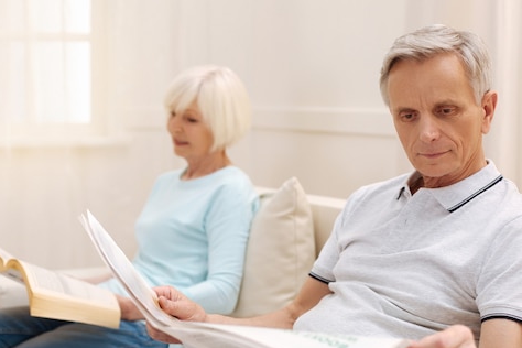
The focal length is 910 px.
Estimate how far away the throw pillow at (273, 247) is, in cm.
228.7
